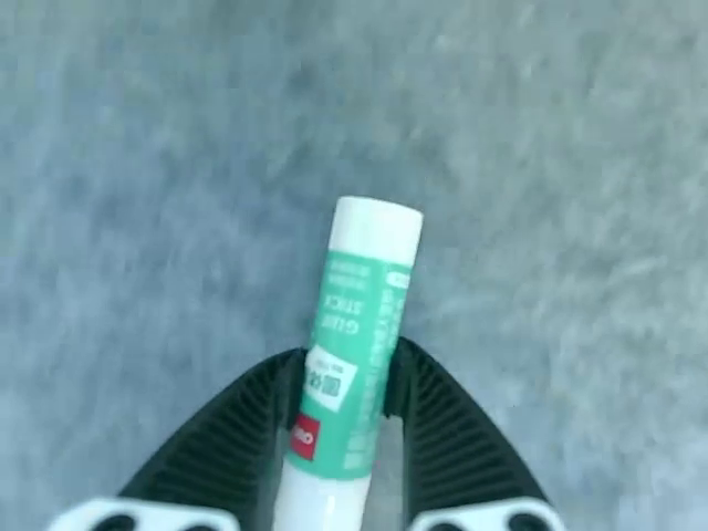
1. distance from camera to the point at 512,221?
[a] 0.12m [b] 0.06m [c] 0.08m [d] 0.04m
[a] 0.12m
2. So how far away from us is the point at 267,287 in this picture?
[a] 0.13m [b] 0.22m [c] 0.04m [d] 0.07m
[a] 0.13m
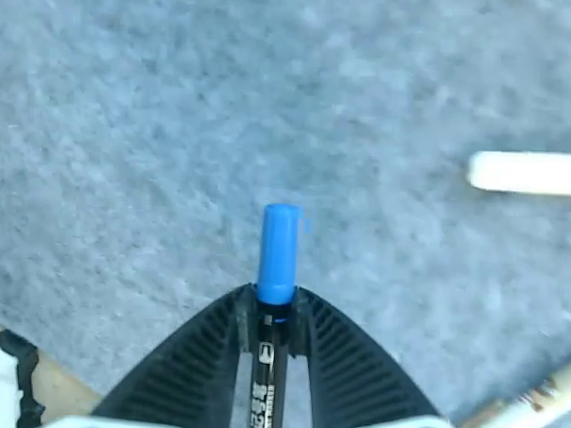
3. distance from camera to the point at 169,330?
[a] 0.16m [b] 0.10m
[a] 0.16m
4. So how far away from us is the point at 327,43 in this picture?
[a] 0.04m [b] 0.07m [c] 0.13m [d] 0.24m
[c] 0.13m
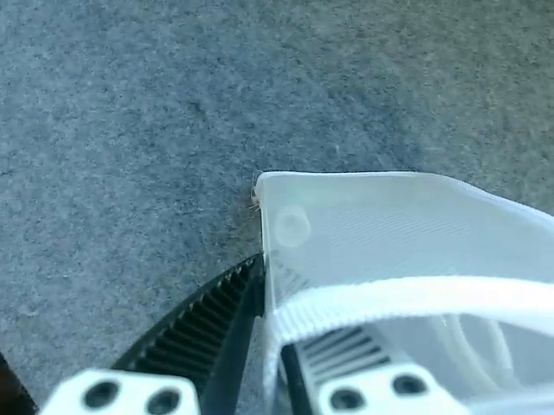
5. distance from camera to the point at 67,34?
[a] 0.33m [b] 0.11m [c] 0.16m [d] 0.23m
[a] 0.33m
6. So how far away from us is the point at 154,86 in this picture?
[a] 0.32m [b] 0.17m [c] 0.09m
[a] 0.32m
